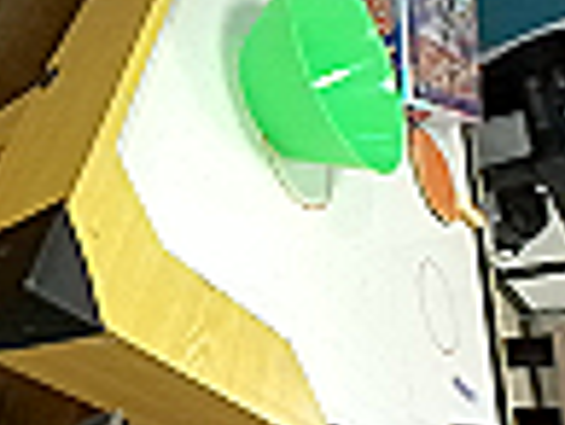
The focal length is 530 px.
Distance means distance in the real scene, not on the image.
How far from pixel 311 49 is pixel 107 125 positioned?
1.009 feet

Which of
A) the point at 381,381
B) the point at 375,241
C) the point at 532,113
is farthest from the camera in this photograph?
the point at 532,113

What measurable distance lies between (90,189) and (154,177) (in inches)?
2.73

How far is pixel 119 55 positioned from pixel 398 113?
0.298 metres

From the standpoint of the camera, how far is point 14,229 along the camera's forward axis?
270 millimetres

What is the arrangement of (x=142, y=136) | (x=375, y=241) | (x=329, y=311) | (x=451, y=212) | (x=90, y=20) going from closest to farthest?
(x=142, y=136), (x=90, y=20), (x=329, y=311), (x=375, y=241), (x=451, y=212)

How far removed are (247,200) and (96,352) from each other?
184 millimetres

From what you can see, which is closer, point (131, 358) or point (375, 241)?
point (131, 358)

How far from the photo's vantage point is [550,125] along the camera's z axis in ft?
6.713

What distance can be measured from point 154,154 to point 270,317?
15.5 cm

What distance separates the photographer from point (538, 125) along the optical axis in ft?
6.702

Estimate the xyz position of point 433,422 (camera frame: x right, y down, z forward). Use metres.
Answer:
(0.167, 0.237, 0.631)

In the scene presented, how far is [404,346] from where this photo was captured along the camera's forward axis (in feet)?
2.040

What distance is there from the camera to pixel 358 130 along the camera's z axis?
541mm

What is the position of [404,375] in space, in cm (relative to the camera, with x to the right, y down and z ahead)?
(12.9, 17.6, 60.0)

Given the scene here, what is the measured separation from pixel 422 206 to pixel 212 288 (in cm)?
53.5

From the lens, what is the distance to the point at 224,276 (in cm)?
36.9

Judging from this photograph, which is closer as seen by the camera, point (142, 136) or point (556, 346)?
point (142, 136)

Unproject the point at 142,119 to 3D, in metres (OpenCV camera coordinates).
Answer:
(-0.092, -0.062, 0.340)

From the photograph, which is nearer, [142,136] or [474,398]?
[142,136]

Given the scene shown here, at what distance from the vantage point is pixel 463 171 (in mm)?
1043

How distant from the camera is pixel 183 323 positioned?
29.6cm

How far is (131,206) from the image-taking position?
0.291 meters
